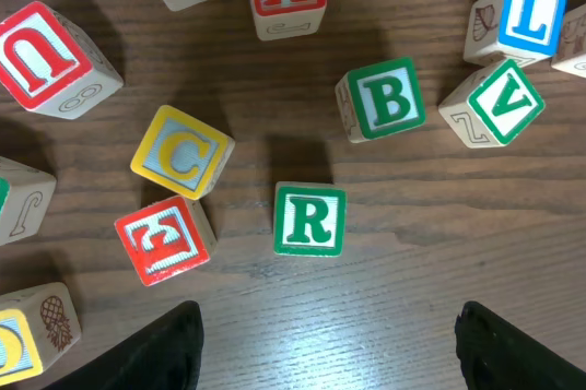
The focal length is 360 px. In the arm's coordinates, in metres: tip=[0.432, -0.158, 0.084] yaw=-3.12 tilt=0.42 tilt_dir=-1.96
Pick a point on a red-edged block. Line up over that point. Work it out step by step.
Red-edged block: at (167, 238)
Spot straight below the gripper: (294, 250)
Gap right in the picture ≈ -0.055 m
Gap up in the picture ≈ 0.013 m
Picture right, in the arm's axes = (cos(yaw), sin(yaw)) = (cos(-3.12), sin(-3.12)) = (-1.000, -0.022)
Picture up, in the arm's axes = (-sin(yaw), cos(yaw)) = (0.022, -1.000)
Move = gap right × picture right + gap up × picture up = -0.055 × (-1.000, -0.022) + 0.013 × (0.022, -1.000) = (0.055, -0.012) m
Goal = tip + move = (0.432, -0.158) + (0.055, -0.012) = (0.487, -0.170) m
Length of the move = √(0.055² + (-0.012)²) = 0.056 m
Lined up to begin with (within 0.02 m)? 0.056 ≥ 0.02, so no
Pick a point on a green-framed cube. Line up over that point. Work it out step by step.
Green-framed cube: at (311, 202)
Spot straight below the gripper: (294, 250)
Gap right in the picture ≈ 0.004 m
Gap up in the picture ≈ 0.027 m
Picture right, in the arm's axes = (cos(yaw), sin(yaw)) = (cos(-3.12), sin(-3.12)) = (-1.000, -0.022)
Picture up, in the arm's axes = (-sin(yaw), cos(yaw)) = (0.022, -1.000)
Move = gap right × picture right + gap up × picture up = 0.004 × (-1.000, -0.022) + 0.027 × (0.022, -1.000) = (-0.003, -0.027) m
Goal = tip + move = (0.432, -0.158) + (-0.003, -0.027) = (0.429, -0.185) m
Length of the move = √((-0.003)² + (-0.027)²) = 0.027 m
Lined up to begin with (within 0.02 m)? 0.027 ≥ 0.02, so no
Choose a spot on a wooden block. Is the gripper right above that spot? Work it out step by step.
Wooden block: at (185, 151)
Spot straight below the gripper: (294, 250)
Gap right in the picture ≈ -0.047 m
Gap up in the picture ≈ 0.048 m
Picture right, in the arm's axes = (cos(yaw), sin(yaw)) = (cos(-3.12), sin(-3.12)) = (-1.000, -0.022)
Picture up, in the arm's axes = (-sin(yaw), cos(yaw)) = (0.022, -1.000)
Move = gap right × picture right + gap up × picture up = -0.047 × (-1.000, -0.022) + 0.048 × (0.022, -1.000) = (0.048, -0.047) m
Goal = tip + move = (0.432, -0.158) + (0.048, -0.047) = (0.480, -0.205) m
Length of the move = √(0.048² + (-0.047)²) = 0.067 m
Lined up (within 0.02 m)? 0.067 ≥ 0.02, so no
